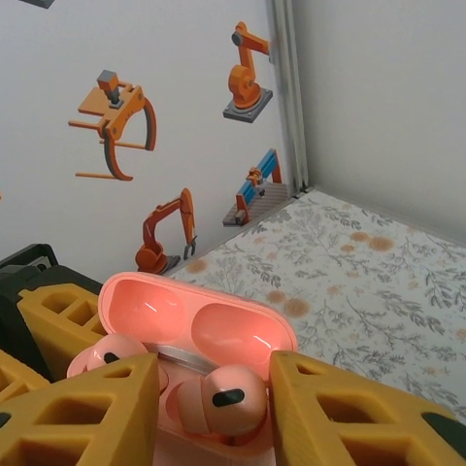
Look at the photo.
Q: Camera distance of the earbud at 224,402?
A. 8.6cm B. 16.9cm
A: A
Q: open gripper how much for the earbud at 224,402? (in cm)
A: 1.5cm
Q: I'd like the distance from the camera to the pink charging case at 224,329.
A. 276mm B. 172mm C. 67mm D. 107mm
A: D
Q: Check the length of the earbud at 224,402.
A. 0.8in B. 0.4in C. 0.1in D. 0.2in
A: A
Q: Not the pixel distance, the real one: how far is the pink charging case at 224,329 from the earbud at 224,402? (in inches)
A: 0.9in
